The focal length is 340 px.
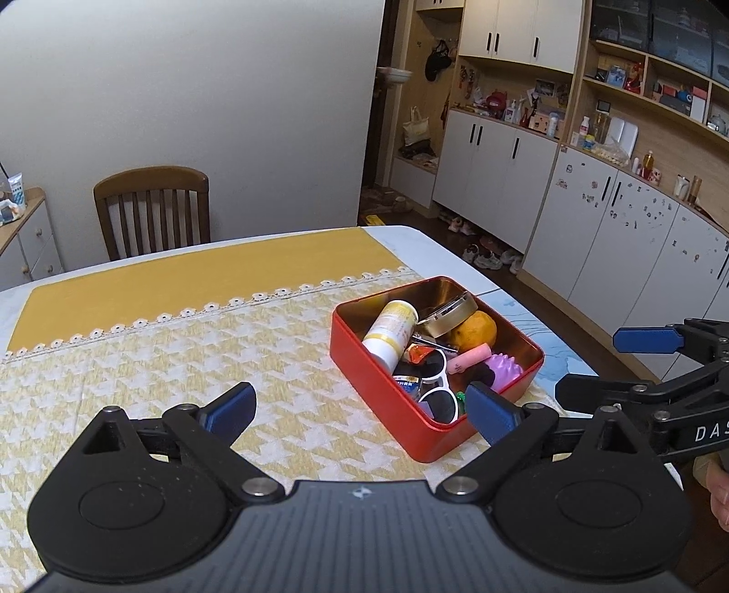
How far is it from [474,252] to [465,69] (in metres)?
1.463

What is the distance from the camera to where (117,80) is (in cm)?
68.1

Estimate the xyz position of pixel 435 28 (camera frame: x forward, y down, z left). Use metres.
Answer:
(2.282, -2.491, -0.671)

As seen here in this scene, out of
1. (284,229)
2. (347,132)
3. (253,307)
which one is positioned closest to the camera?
(253,307)

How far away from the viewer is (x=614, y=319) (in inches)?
60.23

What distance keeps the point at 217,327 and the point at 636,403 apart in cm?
43.6

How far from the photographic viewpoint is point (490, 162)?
2.068 meters

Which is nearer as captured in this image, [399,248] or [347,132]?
[399,248]

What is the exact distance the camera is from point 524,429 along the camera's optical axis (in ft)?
0.263

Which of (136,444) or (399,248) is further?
(399,248)

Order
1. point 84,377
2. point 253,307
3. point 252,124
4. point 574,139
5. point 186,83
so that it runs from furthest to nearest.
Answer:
point 574,139, point 252,124, point 186,83, point 253,307, point 84,377

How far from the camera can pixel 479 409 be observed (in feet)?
0.386

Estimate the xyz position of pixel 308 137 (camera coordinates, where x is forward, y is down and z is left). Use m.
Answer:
(1.164, -0.623, 0.197)

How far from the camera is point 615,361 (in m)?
1.511

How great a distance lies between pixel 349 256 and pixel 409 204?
244.8 cm

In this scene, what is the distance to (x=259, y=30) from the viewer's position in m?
0.823

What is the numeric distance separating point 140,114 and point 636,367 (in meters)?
2.535

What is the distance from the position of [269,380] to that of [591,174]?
195.1 cm

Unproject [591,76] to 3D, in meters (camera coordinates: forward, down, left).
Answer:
(1.326, -1.349, -1.364)

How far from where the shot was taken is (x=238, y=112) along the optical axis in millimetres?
976

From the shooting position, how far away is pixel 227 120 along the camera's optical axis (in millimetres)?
972

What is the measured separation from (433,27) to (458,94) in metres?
0.886

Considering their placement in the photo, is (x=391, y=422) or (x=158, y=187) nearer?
(x=391, y=422)
